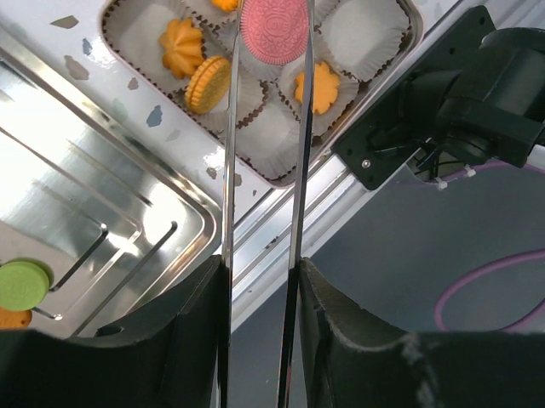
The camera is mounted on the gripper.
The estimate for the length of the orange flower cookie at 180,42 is 40 millimeters.
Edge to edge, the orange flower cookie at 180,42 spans 28 millimeters.
